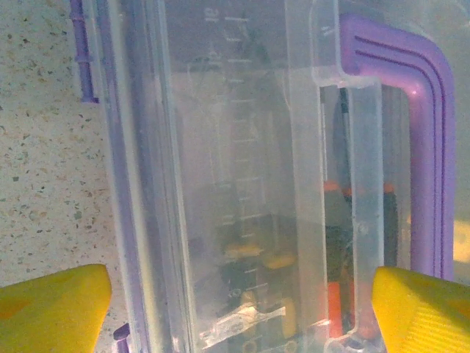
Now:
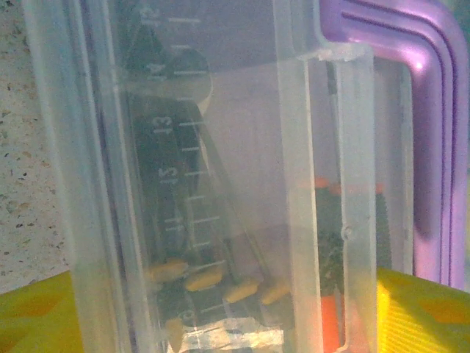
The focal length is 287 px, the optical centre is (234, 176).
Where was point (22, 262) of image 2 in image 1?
[43, 262]
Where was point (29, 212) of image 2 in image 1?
[47, 220]
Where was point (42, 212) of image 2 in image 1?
[58, 220]
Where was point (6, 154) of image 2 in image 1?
[27, 171]
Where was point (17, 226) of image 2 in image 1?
[37, 231]
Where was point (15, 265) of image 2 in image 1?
[37, 264]
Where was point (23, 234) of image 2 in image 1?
[43, 238]
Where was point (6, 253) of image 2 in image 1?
[29, 254]
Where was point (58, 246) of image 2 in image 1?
[72, 250]
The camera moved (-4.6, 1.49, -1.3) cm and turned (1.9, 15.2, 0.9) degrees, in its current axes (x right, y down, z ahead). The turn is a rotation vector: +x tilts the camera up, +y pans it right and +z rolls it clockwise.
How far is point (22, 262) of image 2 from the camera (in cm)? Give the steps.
Match in image 1: (43, 262)
Lens distortion: small
Corrected for the turn = (43, 262) rotated by (-1.9, -15.2, -0.9) degrees = (-96, 302)
Parallax in x = -96 - 22 = -118 px
Pixels from centre = -96 - 234 = -330 px
Depth = (focal length · move right - pixels from centre · move ahead) / parallax = (287 · (-4.6) - (-330) · (-1.3)) / (-118) = (-1320.2 - 429) / (-118) = -1749.2 / (-118) = 14.8 cm
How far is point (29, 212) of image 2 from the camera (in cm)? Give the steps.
Match in image 1: (47, 220)
Lens distortion: small
Corrected for the turn = (47, 220) rotated by (-1.9, -15.2, -0.9) degrees = (-89, 247)
Parallax in x = -89 - 29 = -118 px
Pixels from centre = -89 - 234 = -323 px
Depth = (focal length · move right - pixels from centre · move ahead) / parallax = (287 · (-4.6) - (-323) · (-1.3)) / (-118) = (-1320.2 - 419.9) / (-118) = -1740.1 / (-118) = 14.7 cm
